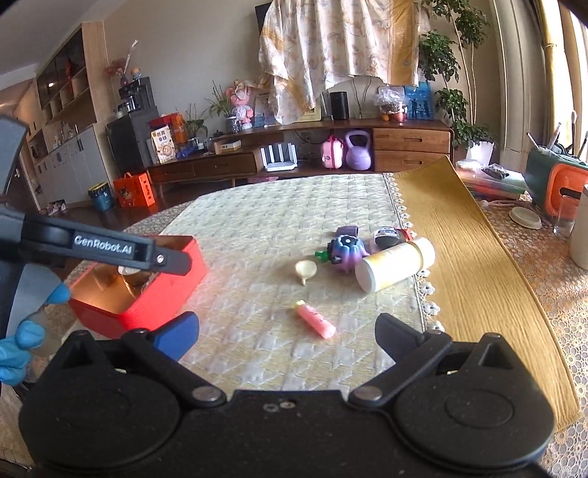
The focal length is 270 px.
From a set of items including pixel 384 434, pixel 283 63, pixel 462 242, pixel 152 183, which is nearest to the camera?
pixel 384 434

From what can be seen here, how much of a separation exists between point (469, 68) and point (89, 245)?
1.977 m

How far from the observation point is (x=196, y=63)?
186.1 centimetres

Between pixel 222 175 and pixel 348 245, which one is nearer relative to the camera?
pixel 348 245

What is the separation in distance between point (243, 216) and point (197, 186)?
6.660ft

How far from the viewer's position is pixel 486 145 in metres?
1.288

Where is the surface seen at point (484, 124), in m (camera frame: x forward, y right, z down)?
(1.310, 1.288, -0.829)

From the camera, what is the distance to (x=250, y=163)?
192.3 cm

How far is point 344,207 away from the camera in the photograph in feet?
1.814

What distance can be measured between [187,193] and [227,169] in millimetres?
524

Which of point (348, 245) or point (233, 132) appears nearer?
point (348, 245)

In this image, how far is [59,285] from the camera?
0.481ft

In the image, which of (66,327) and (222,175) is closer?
(66,327)

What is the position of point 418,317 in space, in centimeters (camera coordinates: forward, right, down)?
(28.4, 15.0, 7.6)

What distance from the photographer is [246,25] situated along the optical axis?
156.7 centimetres

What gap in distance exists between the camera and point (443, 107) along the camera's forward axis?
1.414 meters

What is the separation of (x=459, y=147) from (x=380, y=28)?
94.1 centimetres

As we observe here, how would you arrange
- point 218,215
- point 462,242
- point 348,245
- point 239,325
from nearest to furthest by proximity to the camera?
1. point 239,325
2. point 348,245
3. point 462,242
4. point 218,215

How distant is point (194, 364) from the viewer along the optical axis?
0.276m

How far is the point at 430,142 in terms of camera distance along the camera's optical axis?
1.413m

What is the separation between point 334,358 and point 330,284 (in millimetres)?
119

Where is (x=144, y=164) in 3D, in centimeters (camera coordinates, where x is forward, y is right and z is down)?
(223.0, -134.2, -81.7)

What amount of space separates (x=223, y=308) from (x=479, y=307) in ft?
1.085
